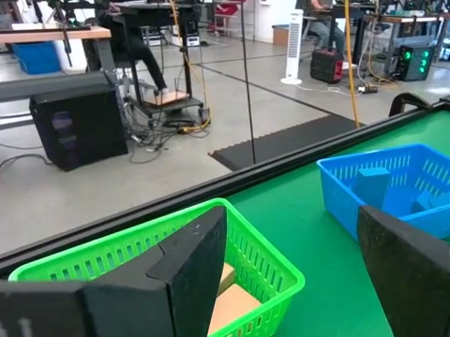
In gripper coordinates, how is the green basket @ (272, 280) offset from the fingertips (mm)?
Left 4 mm, then down 88 mm, then forward 76 mm
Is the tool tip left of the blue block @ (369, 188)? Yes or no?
Yes
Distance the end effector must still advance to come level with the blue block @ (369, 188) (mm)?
179 mm
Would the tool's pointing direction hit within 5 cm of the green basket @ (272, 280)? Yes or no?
No
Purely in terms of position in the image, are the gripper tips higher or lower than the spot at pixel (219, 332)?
Higher
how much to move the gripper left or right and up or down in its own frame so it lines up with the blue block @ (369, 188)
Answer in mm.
Right 94 mm, then down 63 mm
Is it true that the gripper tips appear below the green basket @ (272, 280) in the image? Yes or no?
No
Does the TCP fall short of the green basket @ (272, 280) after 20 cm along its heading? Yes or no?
No
